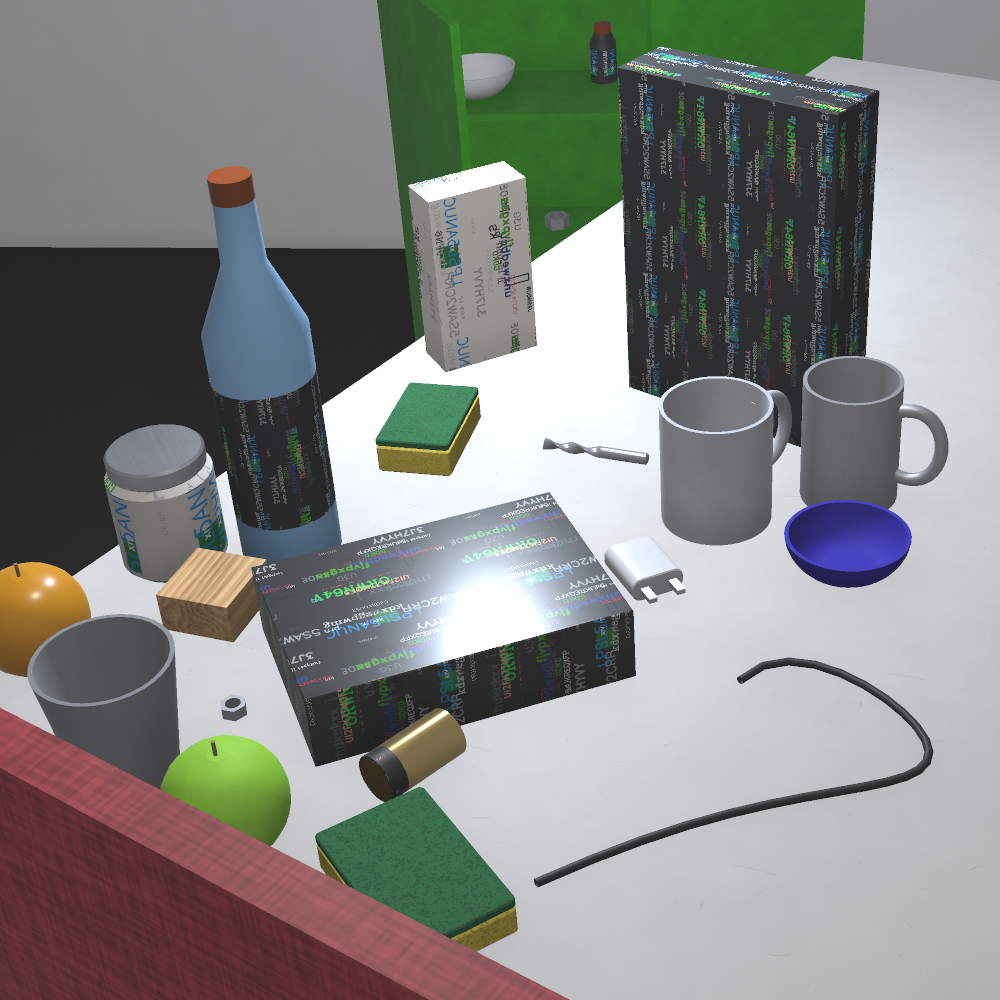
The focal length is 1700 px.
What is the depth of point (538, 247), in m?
3.009
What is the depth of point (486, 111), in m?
2.859
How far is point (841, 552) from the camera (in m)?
1.228
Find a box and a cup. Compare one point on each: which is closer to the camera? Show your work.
Box: at (743, 221), depth: about 128.9 cm
Cup: at (105, 674), depth: about 108.4 cm
Depths: 108.4 < 128.9
Answer: cup
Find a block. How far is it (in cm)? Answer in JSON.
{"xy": [210, 595], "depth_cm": 119.4}
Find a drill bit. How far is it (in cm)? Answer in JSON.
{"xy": [599, 452], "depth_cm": 136.0}
